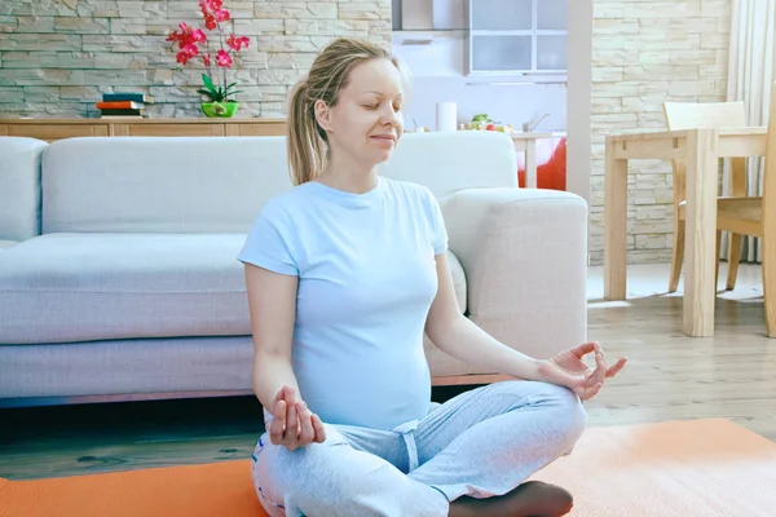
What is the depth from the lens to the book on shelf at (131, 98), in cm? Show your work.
Edges: (101, 96), (152, 99)
Physical span across the line of sight ≈ 26.0 cm
Apparent span = √((152 − 101)² + (99 − 96)²) = 51 px
Focal length ≈ 810 px
Distance = focal length × physical span / apparent span = 810 × 26.0 / 51 = 412.9 cm
